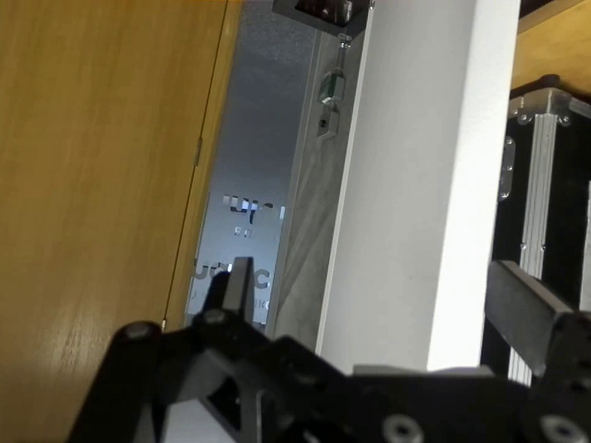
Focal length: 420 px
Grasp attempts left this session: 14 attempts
what is distance between pixel (x=202, y=50) and the black case at (x=567, y=246)
Answer:
Roughly 4.6 feet
Quick one: depth of pixel (x=582, y=35)?
Answer:
Roughly 1.8 feet
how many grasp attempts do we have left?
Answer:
There are 14 grasp attempts left.
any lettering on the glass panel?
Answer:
Yes, partial lettering is visible.
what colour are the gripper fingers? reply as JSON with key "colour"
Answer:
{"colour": "black"}
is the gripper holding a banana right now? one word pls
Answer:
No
